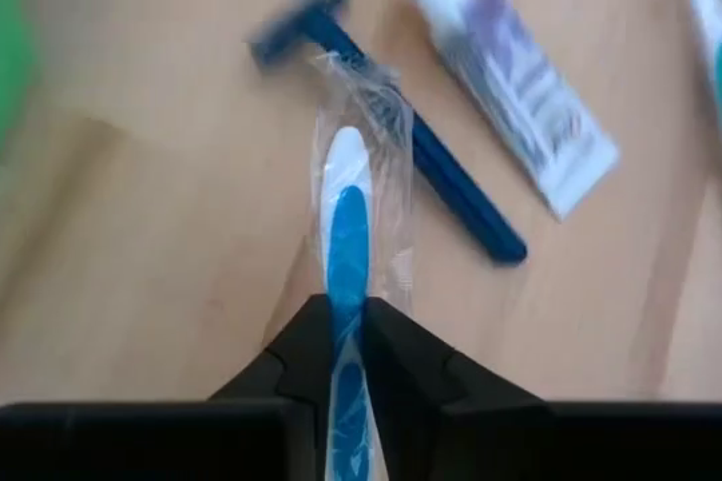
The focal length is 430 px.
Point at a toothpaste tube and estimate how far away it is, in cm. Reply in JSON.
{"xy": [538, 114], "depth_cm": 15.1}
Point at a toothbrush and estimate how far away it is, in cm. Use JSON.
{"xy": [348, 187], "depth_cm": 11.3}
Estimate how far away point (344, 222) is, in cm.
10.9
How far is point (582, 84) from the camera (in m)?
0.17
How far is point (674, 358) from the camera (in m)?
0.16
